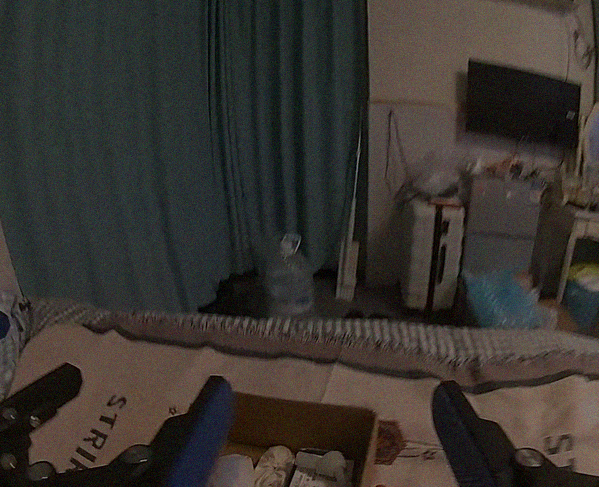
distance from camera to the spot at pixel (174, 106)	1.69 m
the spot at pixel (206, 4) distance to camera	1.84 m
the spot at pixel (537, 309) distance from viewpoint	1.33 m
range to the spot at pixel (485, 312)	1.37 m
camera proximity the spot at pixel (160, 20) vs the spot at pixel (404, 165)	The spot at pixel (160, 20)
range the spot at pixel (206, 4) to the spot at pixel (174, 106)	0.80 m
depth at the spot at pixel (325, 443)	0.41 m
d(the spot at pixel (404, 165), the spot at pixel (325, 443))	1.87 m
